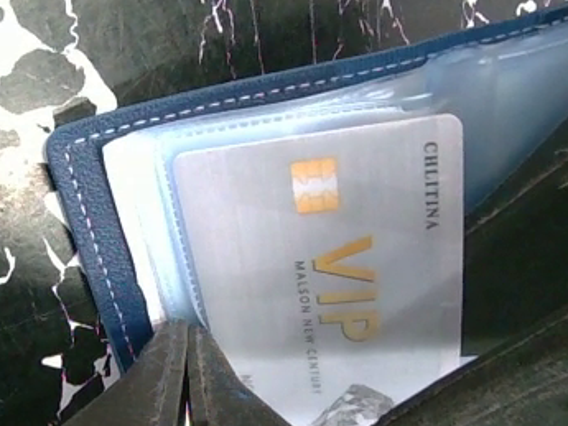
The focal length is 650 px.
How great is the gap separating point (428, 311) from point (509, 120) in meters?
0.042

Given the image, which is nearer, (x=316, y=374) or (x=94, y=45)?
(x=94, y=45)

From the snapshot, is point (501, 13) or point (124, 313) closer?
point (124, 313)

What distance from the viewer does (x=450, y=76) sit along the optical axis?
0.129m

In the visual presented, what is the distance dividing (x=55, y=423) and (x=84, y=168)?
5.7 centimetres

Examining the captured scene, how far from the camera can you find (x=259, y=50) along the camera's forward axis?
15.0 centimetres

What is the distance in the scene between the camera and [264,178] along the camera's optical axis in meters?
0.129

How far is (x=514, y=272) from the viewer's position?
13.9 cm

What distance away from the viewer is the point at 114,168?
12.5cm

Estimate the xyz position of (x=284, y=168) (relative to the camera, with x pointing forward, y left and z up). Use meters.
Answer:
(0.128, 0.000, 0.008)

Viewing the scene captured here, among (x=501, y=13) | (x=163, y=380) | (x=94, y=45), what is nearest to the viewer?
(x=163, y=380)

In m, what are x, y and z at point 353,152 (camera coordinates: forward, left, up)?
(0.126, -0.013, 0.011)

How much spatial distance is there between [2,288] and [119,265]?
0.024 metres

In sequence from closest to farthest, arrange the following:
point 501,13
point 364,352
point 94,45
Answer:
point 94,45 < point 364,352 < point 501,13

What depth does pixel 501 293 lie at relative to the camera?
5.56 inches

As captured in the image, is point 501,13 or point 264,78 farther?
point 501,13

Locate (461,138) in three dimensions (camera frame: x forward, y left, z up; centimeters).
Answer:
(12.5, -3.2, 1.3)

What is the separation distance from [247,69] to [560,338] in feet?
0.280

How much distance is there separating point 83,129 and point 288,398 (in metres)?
0.082

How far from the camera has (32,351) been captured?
0.418 ft

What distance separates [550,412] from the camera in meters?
0.107

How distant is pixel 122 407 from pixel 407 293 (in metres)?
0.072

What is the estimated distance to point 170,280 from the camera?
138 millimetres
